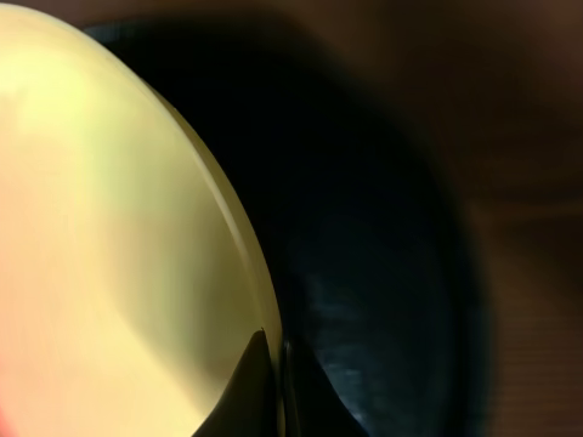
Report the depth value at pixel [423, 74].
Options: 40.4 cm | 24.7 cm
24.7 cm
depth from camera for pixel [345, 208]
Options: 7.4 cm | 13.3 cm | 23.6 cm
23.6 cm
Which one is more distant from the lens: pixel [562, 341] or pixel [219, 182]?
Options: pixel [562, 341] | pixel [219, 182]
pixel [562, 341]
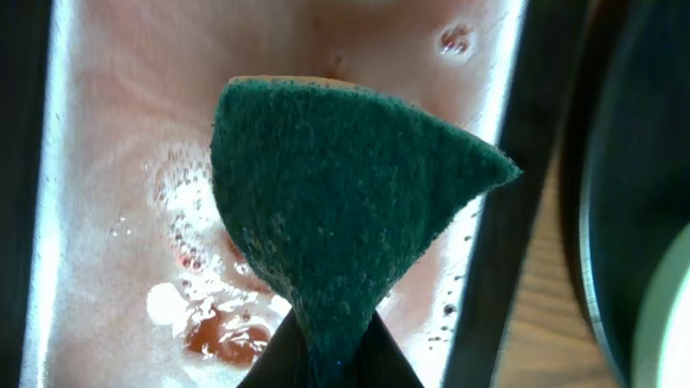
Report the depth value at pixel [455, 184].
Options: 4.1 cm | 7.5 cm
7.5 cm
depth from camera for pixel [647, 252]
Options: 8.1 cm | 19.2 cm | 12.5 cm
19.2 cm
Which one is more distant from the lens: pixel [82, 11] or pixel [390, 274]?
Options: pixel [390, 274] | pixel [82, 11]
pixel [82, 11]
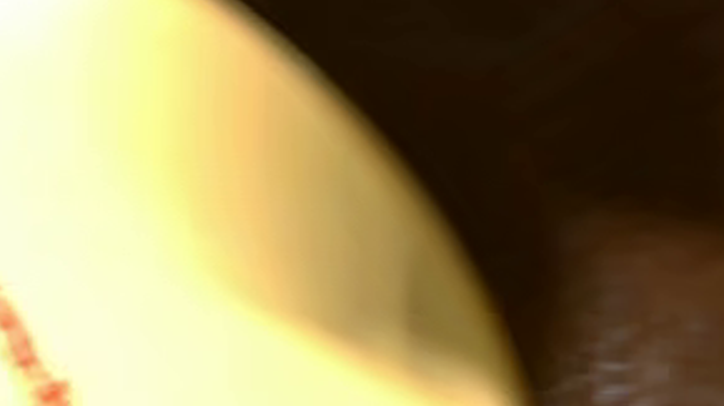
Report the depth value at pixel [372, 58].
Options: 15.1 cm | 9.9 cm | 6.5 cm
15.1 cm
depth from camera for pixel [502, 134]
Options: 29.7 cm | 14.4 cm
14.4 cm
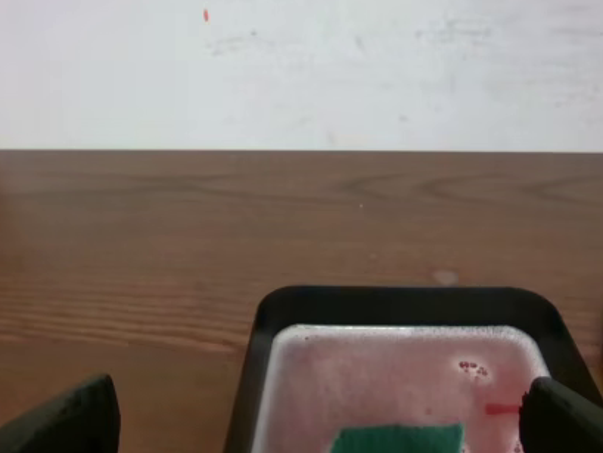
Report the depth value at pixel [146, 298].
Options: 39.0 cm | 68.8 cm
39.0 cm
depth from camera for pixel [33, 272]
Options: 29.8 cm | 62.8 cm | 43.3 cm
43.3 cm
